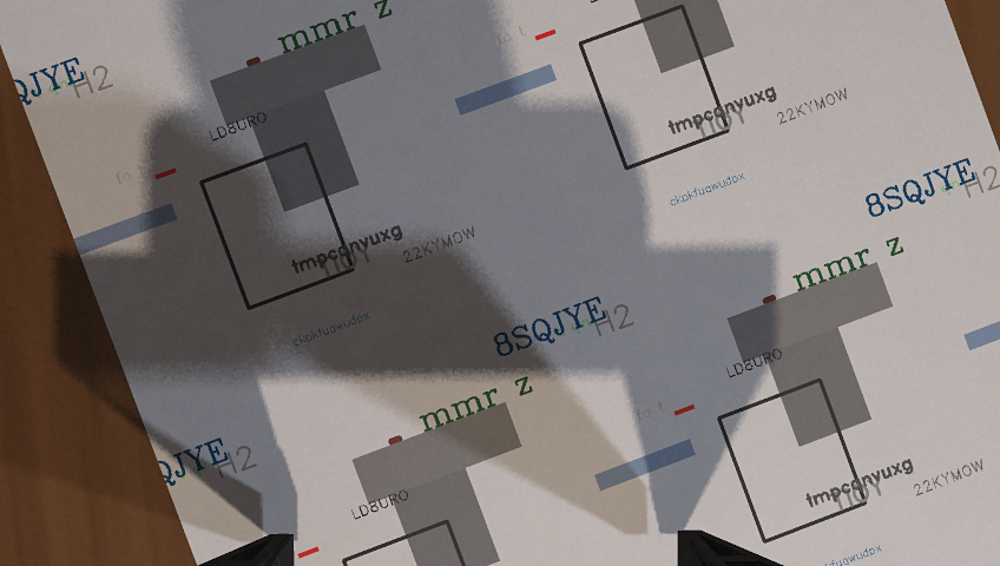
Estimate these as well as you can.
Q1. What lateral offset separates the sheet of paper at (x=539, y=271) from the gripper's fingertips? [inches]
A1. Right: 0.5 in.

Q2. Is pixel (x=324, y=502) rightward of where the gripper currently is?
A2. No.

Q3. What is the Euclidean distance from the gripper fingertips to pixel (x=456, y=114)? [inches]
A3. 3.9 in.

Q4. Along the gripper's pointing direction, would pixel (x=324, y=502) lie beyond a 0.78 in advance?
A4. No.

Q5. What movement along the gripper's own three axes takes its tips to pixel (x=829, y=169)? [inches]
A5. Right: 3.2 in / up: 3.4 in / forward: 0.5 in.

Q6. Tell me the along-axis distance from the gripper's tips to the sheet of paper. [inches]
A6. 0.4 in.

